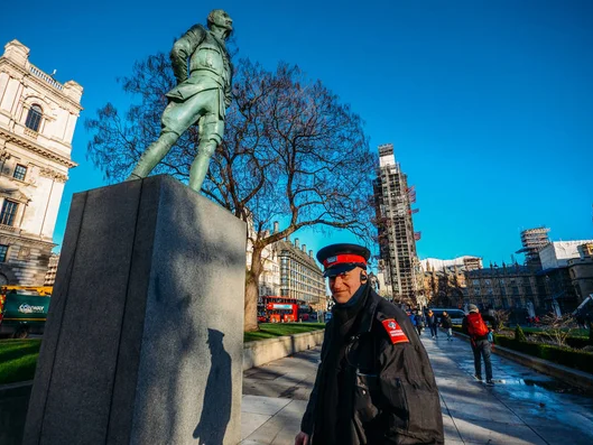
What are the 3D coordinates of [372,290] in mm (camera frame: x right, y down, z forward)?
(496, 448, 2043)

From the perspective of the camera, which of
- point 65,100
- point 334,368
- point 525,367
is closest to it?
point 334,368

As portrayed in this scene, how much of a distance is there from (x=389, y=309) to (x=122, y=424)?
6.88 ft

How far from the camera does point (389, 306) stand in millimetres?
1813

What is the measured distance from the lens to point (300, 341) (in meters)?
13.5

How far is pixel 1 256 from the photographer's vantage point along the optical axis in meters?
28.2

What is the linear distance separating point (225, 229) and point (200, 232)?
1.70 ft

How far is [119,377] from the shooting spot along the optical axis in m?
2.32

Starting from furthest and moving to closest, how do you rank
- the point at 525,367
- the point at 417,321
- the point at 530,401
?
the point at 417,321
the point at 525,367
the point at 530,401

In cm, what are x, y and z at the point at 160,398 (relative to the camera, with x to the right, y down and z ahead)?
(-110, 142, 243)

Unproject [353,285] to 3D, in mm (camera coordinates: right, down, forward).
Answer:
(373, 414, 2047)

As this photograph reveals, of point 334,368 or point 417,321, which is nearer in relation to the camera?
point 334,368

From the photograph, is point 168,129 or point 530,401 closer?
point 168,129

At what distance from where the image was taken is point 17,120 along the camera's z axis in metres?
31.3

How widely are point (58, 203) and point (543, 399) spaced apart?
42979 millimetres

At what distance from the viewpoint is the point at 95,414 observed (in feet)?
7.55

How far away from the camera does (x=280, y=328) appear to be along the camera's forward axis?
1623cm

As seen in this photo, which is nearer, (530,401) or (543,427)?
(543,427)

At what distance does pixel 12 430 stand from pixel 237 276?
264cm

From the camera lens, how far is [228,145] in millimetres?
13751

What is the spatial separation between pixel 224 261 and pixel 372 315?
2.24 meters

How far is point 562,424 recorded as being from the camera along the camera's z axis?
475cm

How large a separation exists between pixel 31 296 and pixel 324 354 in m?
21.4
